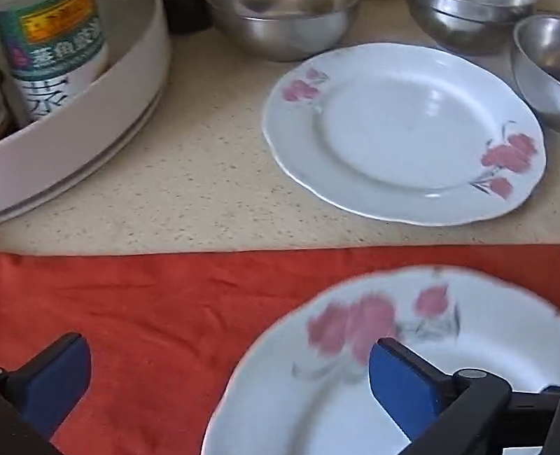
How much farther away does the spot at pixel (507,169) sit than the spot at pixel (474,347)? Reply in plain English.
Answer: Something like 9 cm.
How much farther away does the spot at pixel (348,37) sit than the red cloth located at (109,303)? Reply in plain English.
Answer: Something like 16 cm.
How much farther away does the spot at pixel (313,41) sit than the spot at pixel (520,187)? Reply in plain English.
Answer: Something like 8 cm.
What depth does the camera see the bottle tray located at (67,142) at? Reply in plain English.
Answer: Roughly 28 cm from the viewpoint.
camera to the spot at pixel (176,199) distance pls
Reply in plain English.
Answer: Roughly 29 cm from the viewpoint.
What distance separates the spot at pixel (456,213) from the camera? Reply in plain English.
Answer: Estimated at 26 cm.
